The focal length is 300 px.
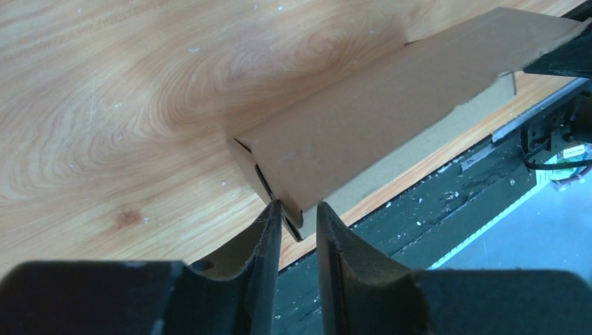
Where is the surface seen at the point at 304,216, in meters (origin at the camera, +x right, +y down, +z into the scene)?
(0.002, 0.021, 0.137)

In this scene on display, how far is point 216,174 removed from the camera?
23.1cm

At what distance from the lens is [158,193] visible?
217 millimetres

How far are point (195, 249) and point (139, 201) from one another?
5.8cm

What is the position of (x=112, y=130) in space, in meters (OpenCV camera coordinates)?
(-0.122, -0.026, 0.194)

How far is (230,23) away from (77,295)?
20.8cm

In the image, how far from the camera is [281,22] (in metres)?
0.218

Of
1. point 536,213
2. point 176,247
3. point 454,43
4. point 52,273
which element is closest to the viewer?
point 52,273

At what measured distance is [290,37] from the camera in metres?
0.224

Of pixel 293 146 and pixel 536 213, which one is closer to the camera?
pixel 293 146

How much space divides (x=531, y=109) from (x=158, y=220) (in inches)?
17.10

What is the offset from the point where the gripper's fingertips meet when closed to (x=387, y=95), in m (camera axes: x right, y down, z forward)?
(0.051, -0.061, 0.024)

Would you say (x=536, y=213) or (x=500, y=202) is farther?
(x=536, y=213)

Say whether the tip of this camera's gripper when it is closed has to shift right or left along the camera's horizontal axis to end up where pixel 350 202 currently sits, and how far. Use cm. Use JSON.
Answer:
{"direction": "right", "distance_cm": 2.6}

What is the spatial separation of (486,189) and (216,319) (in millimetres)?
401

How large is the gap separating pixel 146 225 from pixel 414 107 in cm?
19.9

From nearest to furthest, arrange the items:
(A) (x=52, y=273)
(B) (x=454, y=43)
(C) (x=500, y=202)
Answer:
(A) (x=52, y=273) < (B) (x=454, y=43) < (C) (x=500, y=202)

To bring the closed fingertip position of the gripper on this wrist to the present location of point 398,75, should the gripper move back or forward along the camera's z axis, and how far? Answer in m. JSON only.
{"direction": "forward", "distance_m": 0.032}

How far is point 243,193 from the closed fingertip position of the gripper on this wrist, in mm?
106

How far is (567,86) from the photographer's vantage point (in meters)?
0.387

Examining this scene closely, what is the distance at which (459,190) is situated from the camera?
1.163 feet

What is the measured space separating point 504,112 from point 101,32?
39.9 centimetres

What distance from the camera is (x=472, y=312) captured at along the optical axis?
3.1cm

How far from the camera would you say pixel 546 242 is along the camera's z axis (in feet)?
1.583

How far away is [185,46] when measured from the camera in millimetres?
197

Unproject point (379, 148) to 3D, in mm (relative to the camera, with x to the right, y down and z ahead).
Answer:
(39, -11, 152)

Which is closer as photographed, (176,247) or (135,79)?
(135,79)
